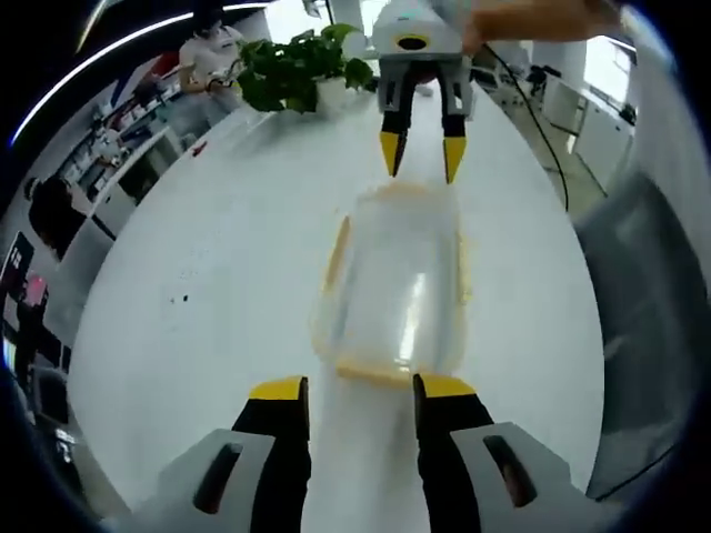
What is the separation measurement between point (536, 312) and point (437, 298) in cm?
12.4

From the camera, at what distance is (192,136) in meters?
1.230

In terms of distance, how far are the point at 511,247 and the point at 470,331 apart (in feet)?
0.436

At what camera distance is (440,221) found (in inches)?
11.76

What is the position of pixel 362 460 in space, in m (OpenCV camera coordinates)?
(0.001, 0.176, 0.162)

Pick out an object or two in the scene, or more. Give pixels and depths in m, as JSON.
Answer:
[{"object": "container", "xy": [400, 294], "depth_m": 0.251}, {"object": "table", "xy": [222, 255], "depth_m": 0.318}]

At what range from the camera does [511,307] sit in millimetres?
223

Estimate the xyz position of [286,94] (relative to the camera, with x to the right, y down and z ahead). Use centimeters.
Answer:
(-19.5, -44.5, 46.6)

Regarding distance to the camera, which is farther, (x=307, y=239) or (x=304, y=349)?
(x=307, y=239)

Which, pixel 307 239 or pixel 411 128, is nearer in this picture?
pixel 307 239

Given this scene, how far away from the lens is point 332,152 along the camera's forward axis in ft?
1.411

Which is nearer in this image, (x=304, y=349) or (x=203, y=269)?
(x=304, y=349)

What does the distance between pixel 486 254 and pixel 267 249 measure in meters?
0.290

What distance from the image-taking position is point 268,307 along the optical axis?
26.2 cm

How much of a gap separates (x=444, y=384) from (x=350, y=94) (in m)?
0.872

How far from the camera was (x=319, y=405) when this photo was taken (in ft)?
0.644

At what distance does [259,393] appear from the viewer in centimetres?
8.6

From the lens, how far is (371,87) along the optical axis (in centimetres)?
64.5
